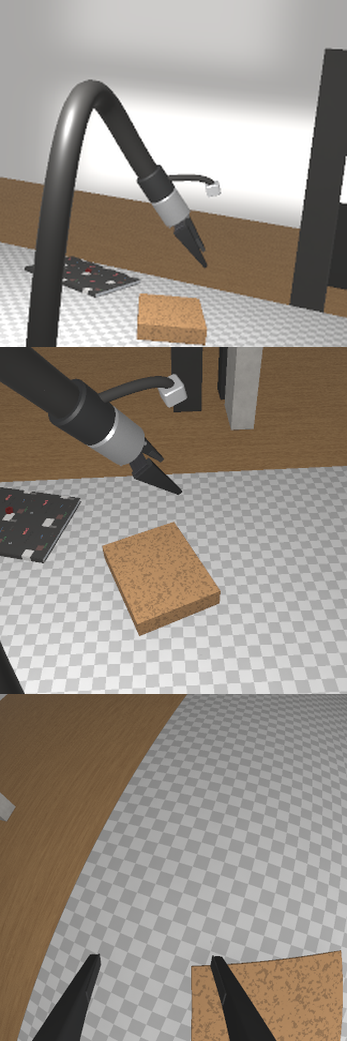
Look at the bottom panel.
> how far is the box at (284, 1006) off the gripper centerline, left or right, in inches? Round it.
5 in right or so.
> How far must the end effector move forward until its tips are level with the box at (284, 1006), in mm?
Roughly 16 mm.
